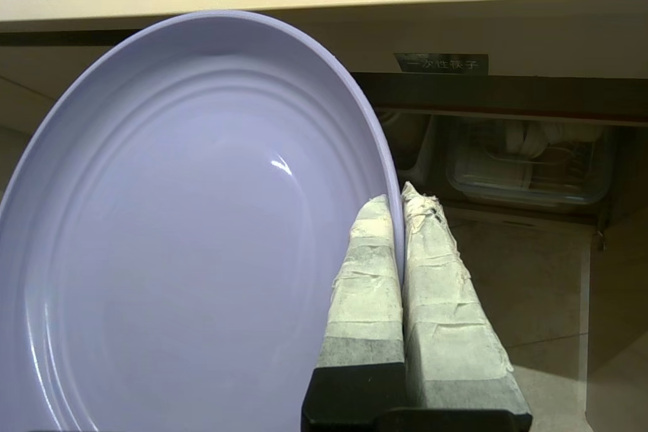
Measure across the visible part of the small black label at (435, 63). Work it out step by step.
Physical size ~ 6.3 cm
Edge pixels: (397, 63), (488, 64)
Size in the image = sqrt((488 - 397)**2 + (64 - 63)**2) = 91 px
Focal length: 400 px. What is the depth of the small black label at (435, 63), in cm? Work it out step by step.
Depth = focal length * physical size / size in the image = 400 * 6.3 / 91 = 27.7 cm
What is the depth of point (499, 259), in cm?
103.8
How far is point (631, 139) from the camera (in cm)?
67.9
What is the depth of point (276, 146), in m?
0.17
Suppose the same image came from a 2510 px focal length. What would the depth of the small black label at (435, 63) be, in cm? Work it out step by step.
Depth = focal length * physical size / size in the image = 2510 * 6.3 / 91 = 173.8 cm
